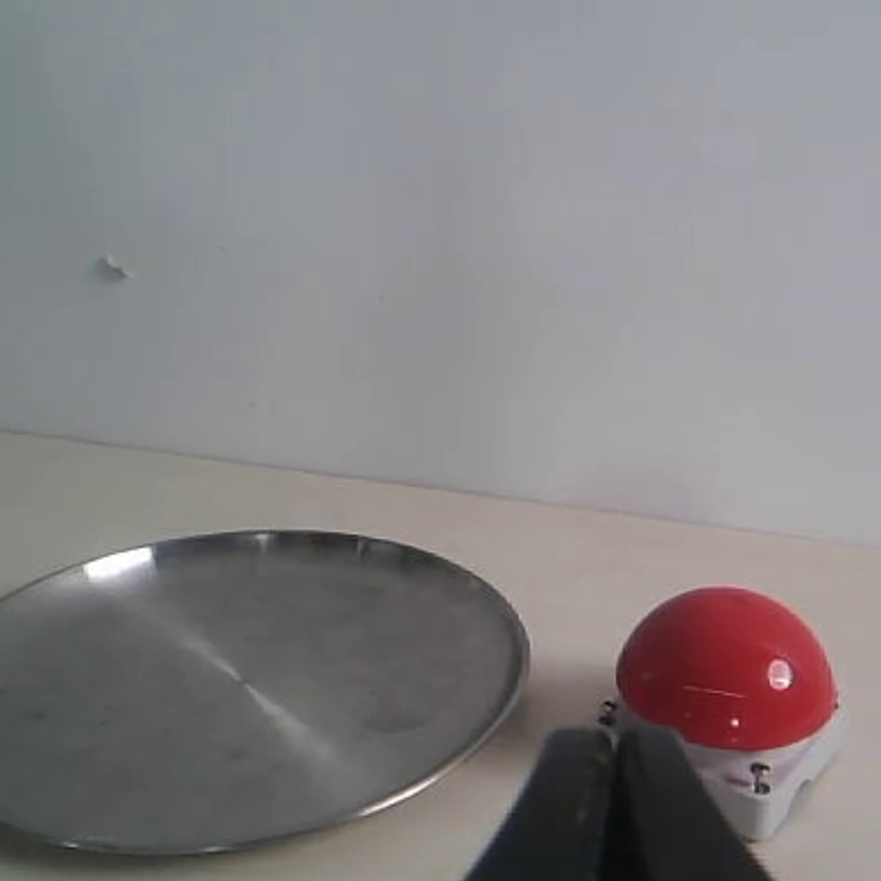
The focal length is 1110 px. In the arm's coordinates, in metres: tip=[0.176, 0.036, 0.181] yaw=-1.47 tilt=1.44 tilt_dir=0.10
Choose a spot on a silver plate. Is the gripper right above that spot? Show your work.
Silver plate: at (214, 682)
Where the gripper would land: below the picture
Gap right in the picture ≈ -0.168 m
Gap up in the picture ≈ 0.319 m
Picture right, in the arm's axes = (cos(yaw), sin(yaw)) = (cos(-1.47), sin(-1.47)) = (0.101, -0.995)
Picture up, in the arm's axes = (-sin(yaw), cos(yaw)) = (0.995, 0.101)
Move = gap right × picture right + gap up × picture up = -0.168 × (0.101, -0.995) + 0.319 × (0.995, 0.101) = (0.300, 0.199) m
Target = tip + move = (0.176, 0.036) + (0.300, 0.199) = (0.476, 0.235) m
Length of the move = √(0.300² + 0.199²) = 0.360 m
Lined up (within 0.02 m)? 0.360 ≥ 0.02, so no
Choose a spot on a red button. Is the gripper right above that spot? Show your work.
Red button: at (725, 666)
Where the gripper would land: below the picture
Gap right in the picture ≈ 0.054 m
Gap up in the picture ≈ 0.262 m
Picture right, in the arm's axes = (cos(yaw), sin(yaw)) = (cos(-1.47), sin(-1.47)) = (0.101, -0.995)
Picture up, in the arm's axes = (-sin(yaw), cos(yaw)) = (0.995, 0.101)
Move = gap right × picture right + gap up × picture up = 0.054 × (0.101, -0.995) + 0.262 × (0.995, 0.101) = (0.266, -0.027) m
Target = tip + move = (0.176, 0.036) + (0.266, -0.027) = (0.442, 0.009) m
Length of the move = √(0.266² + (-0.027)²) = 0.267 m
Lined up (within 0.02 m)? 0.267 ≥ 0.02, so no
